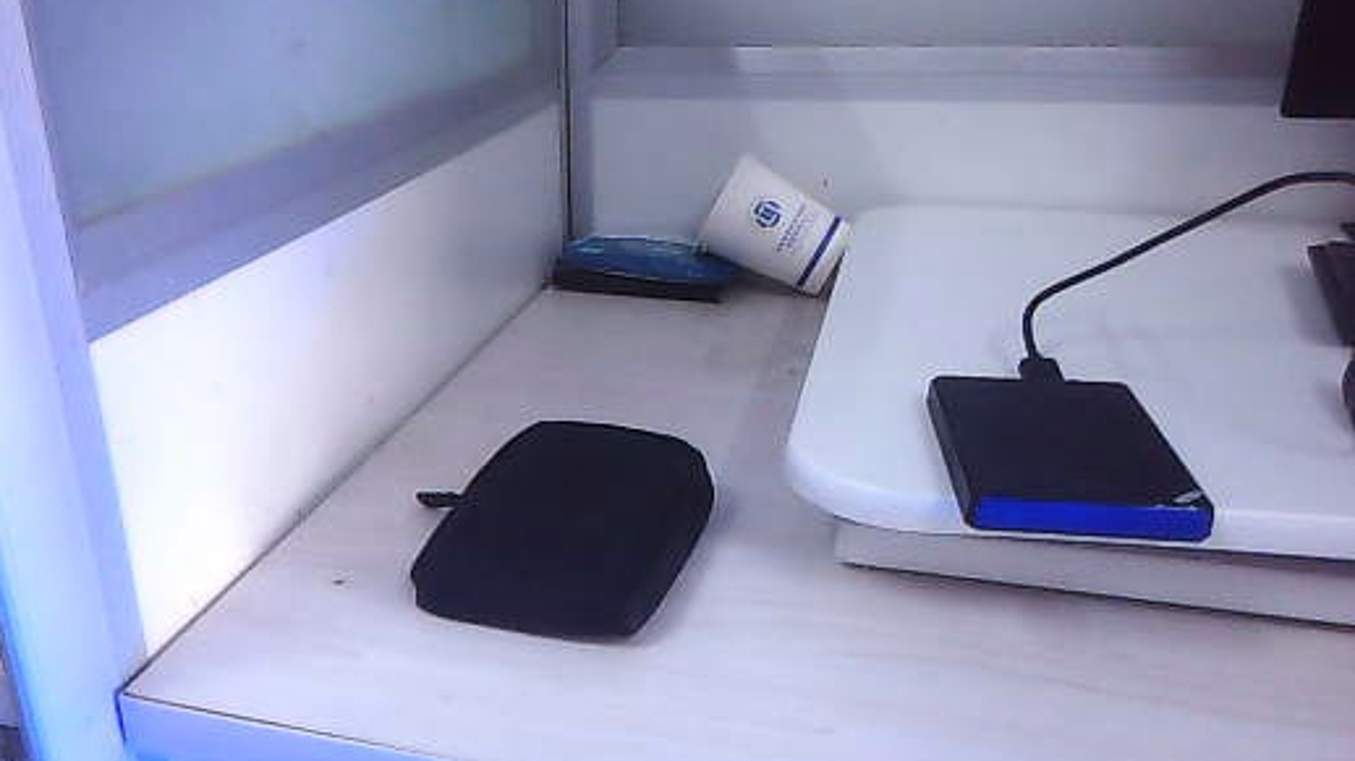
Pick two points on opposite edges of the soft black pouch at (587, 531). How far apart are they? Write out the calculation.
Actual size ≈ 10.5 cm
Opposite edges: (451, 512), (692, 546)
Size in pixels = √((692 − 451)² + (546 − 512)²) = 243 px
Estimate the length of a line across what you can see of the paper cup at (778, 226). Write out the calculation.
Actual size ≈ 6.0 cm
Opposite edges: (757, 270), (797, 191)
Size in pixels = √((797 − 757)² + (270 − 191)²) = 89 px
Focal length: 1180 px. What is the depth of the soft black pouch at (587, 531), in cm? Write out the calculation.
Distance = focal length × actual size ÷ size in pixels = 1180 × 10.5 ÷ 243 = 51.0 cm
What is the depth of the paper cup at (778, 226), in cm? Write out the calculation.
Distance = focal length × actual size ÷ size in pixels = 1180 × 6.0 ÷ 89 = 79.6 cm
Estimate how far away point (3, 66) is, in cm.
34.8
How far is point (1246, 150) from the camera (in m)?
0.78
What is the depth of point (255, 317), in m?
0.51
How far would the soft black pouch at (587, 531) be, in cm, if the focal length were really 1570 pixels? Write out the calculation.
Distance = focal length × actual size ÷ size in pixels = 1570 × 10.5 ÷ 243 = 67.8 cm
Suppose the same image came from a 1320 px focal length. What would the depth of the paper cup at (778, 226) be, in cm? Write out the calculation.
Distance = focal length × actual size ÷ size in pixels = 1320 × 6.0 ÷ 89 = 89.0 cm
